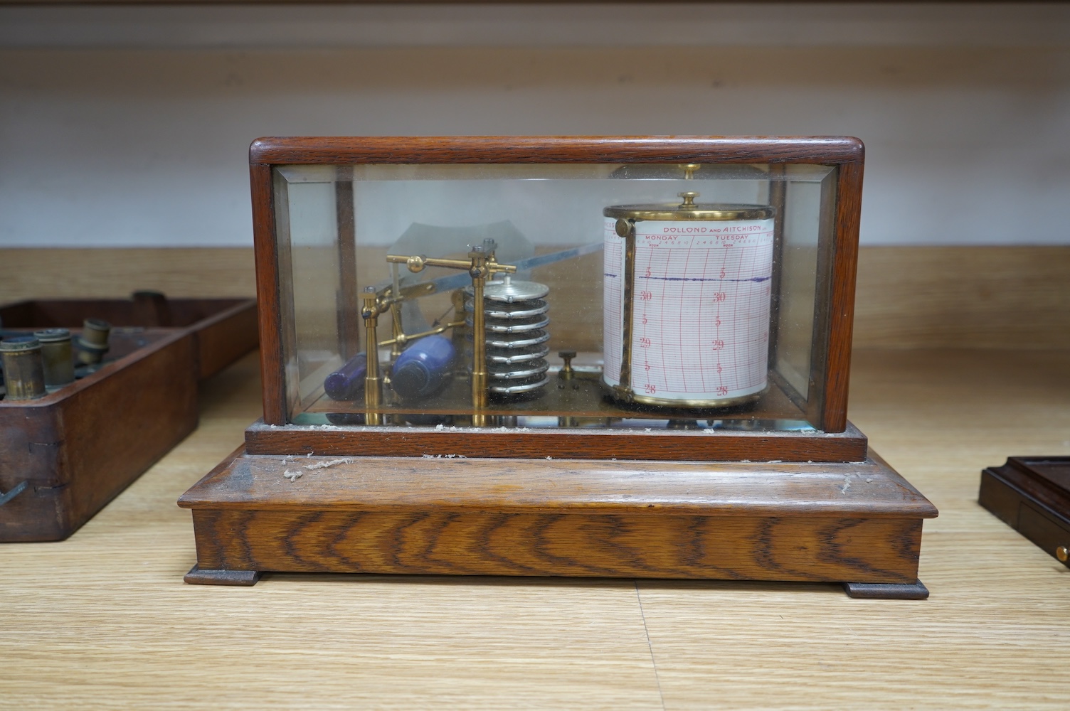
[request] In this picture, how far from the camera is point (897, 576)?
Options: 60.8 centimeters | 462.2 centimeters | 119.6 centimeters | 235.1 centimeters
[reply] 60.8 centimeters
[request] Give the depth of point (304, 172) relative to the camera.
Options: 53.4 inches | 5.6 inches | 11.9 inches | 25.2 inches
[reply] 25.2 inches
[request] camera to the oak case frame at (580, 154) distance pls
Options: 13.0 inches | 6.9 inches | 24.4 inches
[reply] 24.4 inches
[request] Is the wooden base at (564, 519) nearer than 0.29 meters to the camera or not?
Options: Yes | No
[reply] No
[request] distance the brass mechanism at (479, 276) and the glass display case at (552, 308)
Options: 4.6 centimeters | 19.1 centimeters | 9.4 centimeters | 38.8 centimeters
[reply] 4.6 centimeters
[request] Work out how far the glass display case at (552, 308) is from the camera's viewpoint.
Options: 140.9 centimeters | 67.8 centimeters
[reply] 67.8 centimeters
